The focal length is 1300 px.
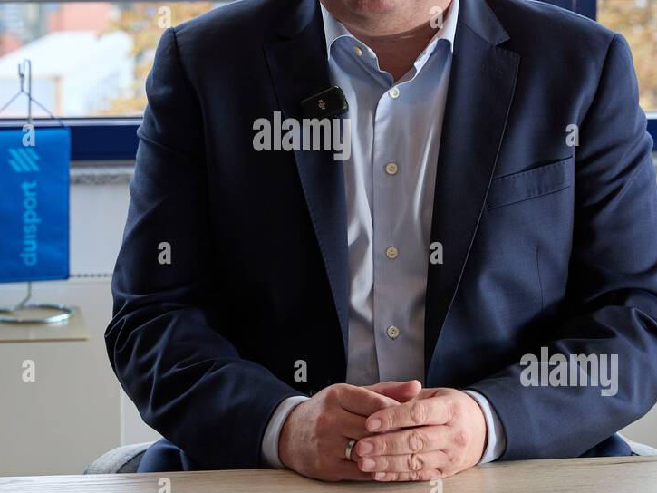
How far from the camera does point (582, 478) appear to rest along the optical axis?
51.6 inches

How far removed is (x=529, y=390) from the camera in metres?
1.51

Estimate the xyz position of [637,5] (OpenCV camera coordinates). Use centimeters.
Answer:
(73, -57, 308)

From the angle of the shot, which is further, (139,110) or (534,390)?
(139,110)

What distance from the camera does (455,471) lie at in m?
1.35

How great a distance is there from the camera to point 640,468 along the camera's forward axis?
1351 millimetres

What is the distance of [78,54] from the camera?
292cm

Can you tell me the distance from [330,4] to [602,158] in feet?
1.38

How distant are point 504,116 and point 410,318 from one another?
11.6 inches

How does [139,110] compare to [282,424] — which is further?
[139,110]

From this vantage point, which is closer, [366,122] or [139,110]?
[366,122]

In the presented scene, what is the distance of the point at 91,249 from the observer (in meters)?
2.82

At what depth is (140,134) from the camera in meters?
1.82

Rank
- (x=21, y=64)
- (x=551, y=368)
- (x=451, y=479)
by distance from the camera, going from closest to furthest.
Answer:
(x=451, y=479), (x=551, y=368), (x=21, y=64)

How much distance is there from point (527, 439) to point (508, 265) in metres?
0.30

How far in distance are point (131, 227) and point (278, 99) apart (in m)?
0.26

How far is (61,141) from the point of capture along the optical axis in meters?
2.58

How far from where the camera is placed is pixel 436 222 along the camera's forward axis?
170cm

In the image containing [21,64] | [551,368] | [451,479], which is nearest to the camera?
[451,479]

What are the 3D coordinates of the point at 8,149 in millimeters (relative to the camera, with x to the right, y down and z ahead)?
(-633, -191, 2557)

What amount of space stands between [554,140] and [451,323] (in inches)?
11.2

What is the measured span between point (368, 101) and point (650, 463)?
2.17ft

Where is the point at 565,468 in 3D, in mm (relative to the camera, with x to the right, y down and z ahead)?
(241, 226, 1342)
